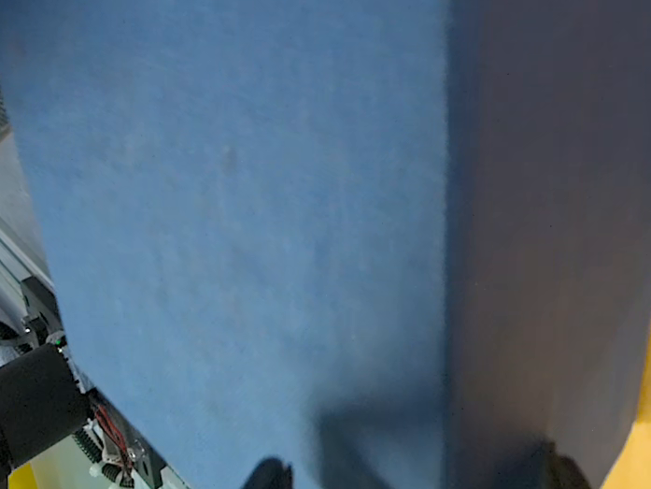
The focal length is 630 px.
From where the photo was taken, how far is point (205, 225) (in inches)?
4.04

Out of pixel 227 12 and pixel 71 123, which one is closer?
pixel 227 12

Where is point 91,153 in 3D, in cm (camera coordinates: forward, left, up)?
(12.6, 4.4, 1.7)

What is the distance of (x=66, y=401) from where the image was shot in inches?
18.46

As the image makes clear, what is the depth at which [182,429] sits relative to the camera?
0.452ft

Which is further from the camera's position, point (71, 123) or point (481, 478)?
point (71, 123)

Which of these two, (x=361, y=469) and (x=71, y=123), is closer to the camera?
(x=361, y=469)

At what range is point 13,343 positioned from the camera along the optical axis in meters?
0.557

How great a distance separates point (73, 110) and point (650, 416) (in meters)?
0.138

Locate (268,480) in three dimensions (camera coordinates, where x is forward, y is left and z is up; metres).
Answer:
(0.092, 0.007, -0.029)

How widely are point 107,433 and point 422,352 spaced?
0.458 metres

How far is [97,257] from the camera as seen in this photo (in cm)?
14.2

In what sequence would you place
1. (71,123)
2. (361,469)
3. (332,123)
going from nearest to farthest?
1. (332,123)
2. (361,469)
3. (71,123)

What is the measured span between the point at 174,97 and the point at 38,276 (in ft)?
1.621

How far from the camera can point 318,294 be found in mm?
86

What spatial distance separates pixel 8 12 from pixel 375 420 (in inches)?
4.20

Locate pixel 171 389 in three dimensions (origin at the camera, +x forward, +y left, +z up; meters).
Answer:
(0.135, 0.029, -0.025)

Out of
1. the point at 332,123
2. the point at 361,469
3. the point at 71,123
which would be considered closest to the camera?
the point at 332,123

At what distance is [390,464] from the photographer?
8.7 cm

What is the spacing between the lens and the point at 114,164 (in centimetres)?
12.0

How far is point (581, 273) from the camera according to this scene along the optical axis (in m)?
0.092

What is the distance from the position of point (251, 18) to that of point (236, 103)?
0.012 m

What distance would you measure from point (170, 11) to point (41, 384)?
0.426 metres
